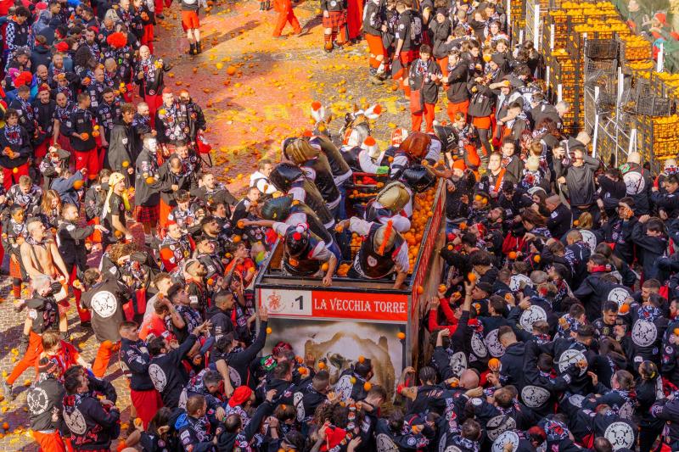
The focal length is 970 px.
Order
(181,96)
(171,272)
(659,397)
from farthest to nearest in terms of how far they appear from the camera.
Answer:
(181,96)
(171,272)
(659,397)

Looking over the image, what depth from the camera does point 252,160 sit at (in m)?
18.3

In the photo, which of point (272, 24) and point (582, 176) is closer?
point (582, 176)

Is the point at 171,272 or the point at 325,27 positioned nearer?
the point at 171,272

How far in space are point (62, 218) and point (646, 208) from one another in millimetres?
8132

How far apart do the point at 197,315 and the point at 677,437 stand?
535 cm

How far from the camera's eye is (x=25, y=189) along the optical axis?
45.5 ft

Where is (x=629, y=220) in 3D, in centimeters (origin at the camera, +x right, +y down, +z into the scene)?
(385, -8, 1286)

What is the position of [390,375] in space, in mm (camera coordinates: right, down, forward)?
(553, 1610, 10445)

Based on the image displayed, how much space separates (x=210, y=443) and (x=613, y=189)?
7.39 m

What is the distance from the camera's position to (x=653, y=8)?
20.0 meters

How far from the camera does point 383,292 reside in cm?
1014

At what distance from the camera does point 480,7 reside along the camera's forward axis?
64.6 ft

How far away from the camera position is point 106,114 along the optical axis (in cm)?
1672

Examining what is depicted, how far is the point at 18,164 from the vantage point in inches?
630

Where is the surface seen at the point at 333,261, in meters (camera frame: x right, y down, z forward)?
(-0.07, 0.38, 10.27)

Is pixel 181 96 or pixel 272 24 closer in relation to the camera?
pixel 181 96

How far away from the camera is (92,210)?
47.0ft

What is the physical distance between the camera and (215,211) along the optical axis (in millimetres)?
12914

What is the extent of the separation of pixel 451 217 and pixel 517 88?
3983 mm

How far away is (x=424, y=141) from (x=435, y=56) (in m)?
7.60

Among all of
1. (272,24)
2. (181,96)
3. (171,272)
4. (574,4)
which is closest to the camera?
(171,272)

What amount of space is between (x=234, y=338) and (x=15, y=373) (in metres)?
3.01
